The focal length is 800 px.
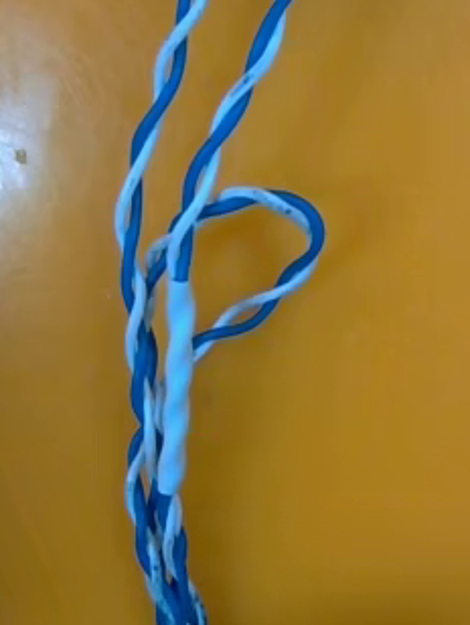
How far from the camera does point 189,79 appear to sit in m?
0.085

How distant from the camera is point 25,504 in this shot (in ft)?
0.316

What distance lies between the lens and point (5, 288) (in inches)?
3.61

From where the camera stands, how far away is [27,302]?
92 mm

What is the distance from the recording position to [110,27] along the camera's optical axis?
85 millimetres

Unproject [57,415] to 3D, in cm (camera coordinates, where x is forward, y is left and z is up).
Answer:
(9.4, 2.0, -1.2)

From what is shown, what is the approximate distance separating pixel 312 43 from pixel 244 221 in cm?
1.9

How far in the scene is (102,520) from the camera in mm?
95

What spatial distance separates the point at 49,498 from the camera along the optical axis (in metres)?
0.096

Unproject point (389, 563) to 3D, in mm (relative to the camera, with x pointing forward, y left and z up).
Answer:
(92, -18, -30)

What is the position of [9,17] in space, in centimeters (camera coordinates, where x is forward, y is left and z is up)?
(8.6, 2.3, 3.0)

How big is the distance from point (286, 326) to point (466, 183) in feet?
0.081

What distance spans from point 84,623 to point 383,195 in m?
0.063

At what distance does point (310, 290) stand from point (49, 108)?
1.33 inches

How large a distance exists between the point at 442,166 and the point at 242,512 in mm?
45

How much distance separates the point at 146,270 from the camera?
8.3cm

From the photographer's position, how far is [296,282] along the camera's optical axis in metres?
0.084
